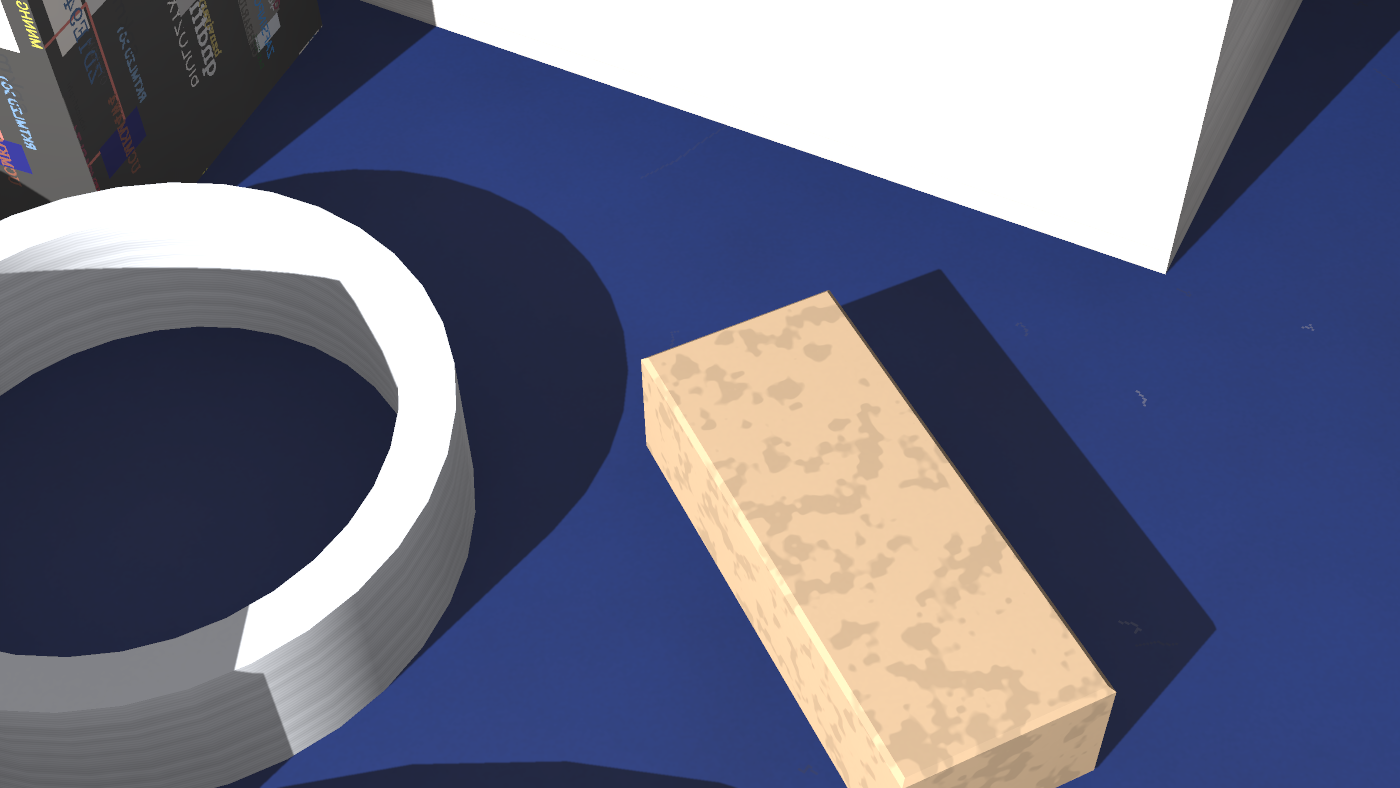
I need the actual distance from the spot at pixel column 257, row 649 to the box at column 869, row 561, not the on-screen one.
Options: 7.8 centimeters | 16.8 centimeters
-> 7.8 centimeters
How far do you reckon the spot at pixel column 944, row 403 is from the spot at pixel column 240, row 731?
Options: 6.0 centimeters | 11.4 centimeters
-> 11.4 centimeters
depth of the box at column 869, row 561
Options: 24.7 centimeters | 13.2 centimeters
-> 24.7 centimeters
